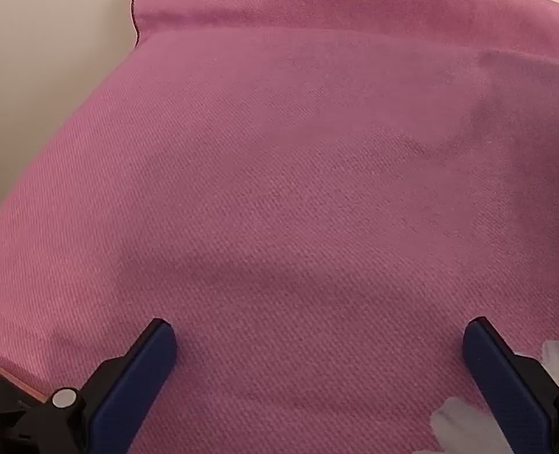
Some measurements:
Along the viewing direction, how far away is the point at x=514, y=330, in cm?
10.6 centimetres
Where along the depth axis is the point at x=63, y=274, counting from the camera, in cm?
13.8 centimetres
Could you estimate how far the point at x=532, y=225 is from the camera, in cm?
12.9 centimetres
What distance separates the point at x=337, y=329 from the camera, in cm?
11.6 centimetres
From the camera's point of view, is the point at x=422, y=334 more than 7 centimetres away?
Yes
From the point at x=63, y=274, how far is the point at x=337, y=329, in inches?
4.7 inches
